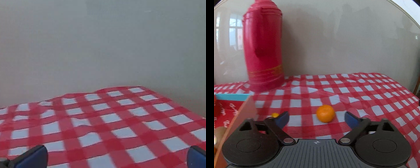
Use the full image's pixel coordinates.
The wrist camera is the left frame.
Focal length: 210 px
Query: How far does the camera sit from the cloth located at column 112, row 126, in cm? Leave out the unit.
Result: 36.1
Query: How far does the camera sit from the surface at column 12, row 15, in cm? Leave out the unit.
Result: 45.9
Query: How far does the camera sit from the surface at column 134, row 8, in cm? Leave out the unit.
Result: 53.5
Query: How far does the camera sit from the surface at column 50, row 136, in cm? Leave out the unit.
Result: 34.0
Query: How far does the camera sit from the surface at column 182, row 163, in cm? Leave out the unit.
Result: 24.1
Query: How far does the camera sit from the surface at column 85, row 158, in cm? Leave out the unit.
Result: 27.5
